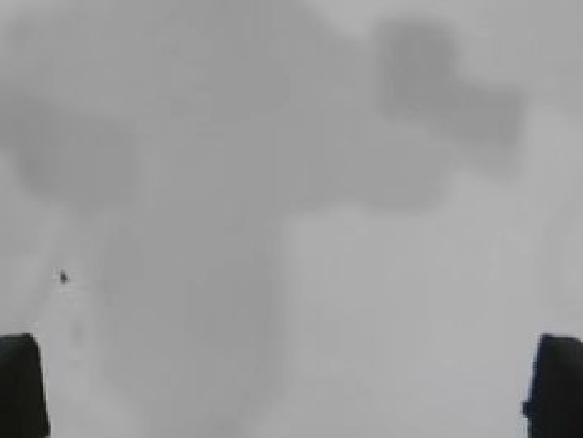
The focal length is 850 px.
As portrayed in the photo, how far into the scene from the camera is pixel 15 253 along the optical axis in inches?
11.15

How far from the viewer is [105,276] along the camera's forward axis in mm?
285

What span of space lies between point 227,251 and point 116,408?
0.074 meters

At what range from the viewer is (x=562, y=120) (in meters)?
0.257

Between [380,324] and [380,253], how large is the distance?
1.03 inches

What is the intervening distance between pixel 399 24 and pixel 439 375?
0.393 feet

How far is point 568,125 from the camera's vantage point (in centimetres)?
25.7

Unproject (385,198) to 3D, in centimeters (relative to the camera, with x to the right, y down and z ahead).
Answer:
(2.9, -0.7, 26.9)

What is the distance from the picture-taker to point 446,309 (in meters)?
0.283

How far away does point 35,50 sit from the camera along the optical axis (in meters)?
0.257

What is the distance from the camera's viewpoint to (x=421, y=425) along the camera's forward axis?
300 mm

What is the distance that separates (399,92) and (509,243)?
6.1 centimetres

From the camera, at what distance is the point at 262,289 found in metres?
0.284

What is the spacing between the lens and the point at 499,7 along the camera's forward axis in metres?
0.245

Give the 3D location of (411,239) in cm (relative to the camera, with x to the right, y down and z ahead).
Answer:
(3.8, 0.7, 27.4)

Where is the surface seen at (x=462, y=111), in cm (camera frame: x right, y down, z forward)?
(5.2, -3.2, 25.7)

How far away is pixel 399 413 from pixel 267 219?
8.5cm

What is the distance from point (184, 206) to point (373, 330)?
2.97 inches
